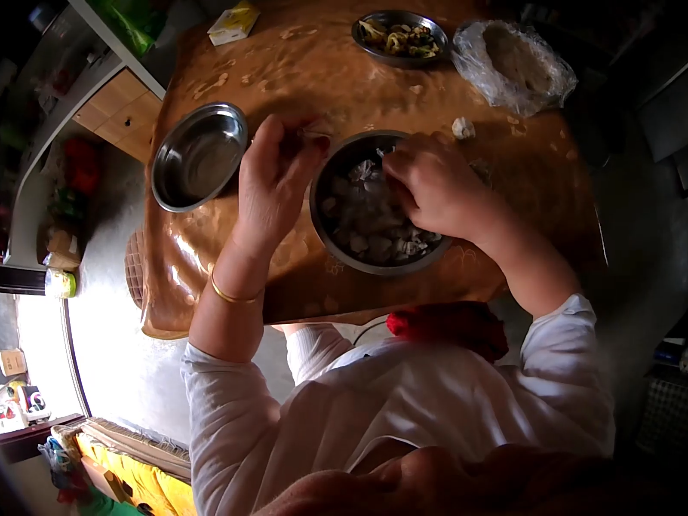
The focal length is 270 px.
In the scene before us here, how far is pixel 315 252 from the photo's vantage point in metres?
0.338

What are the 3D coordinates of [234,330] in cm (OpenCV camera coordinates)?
(-12.1, 8.0, 26.8)

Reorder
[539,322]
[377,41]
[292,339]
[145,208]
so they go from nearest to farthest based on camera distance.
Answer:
[539,322]
[377,41]
[145,208]
[292,339]

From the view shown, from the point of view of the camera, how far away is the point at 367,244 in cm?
29.6

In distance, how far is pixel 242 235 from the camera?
218mm

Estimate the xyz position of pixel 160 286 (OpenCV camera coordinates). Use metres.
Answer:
(-0.302, 0.047, 0.358)

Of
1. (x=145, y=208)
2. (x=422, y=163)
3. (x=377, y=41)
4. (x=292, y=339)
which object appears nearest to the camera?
(x=422, y=163)

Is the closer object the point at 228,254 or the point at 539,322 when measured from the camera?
the point at 228,254

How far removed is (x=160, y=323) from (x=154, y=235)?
14.8cm

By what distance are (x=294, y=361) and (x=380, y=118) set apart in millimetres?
519

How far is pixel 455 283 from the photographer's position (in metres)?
0.313

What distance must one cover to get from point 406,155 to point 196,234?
1.036 feet

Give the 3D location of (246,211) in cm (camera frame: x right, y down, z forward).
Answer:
(-8.1, -3.8, 20.7)

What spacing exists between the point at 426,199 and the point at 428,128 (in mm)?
174

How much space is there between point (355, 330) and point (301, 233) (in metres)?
0.791

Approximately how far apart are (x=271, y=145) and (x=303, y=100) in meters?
0.225

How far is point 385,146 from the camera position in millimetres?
307

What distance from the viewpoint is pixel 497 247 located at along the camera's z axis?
0.237 metres

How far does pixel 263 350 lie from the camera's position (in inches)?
42.43

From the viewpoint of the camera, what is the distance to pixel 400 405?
0.799 ft

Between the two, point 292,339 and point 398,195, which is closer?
point 398,195

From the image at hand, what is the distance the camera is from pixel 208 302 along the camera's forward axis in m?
0.257

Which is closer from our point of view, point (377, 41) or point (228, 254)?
point (228, 254)
